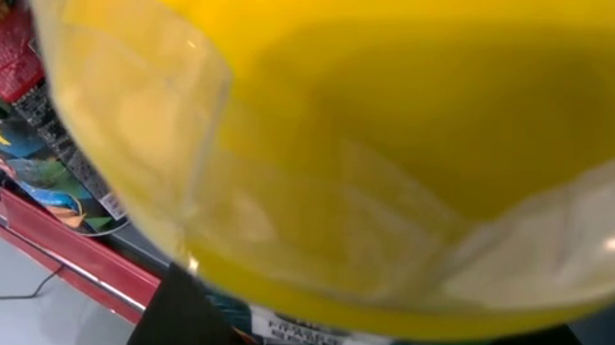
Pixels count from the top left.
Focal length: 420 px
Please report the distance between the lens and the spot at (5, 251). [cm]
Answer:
Around 121.2 cm.
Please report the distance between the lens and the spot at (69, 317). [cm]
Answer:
Around 114.7 cm.
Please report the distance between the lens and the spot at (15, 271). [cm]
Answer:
Around 119.1 cm.
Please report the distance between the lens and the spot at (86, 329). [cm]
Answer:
Around 113.3 cm.
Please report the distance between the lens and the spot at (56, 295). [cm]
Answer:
Around 116.7 cm.
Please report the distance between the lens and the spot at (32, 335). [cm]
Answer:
Around 112.9 cm.
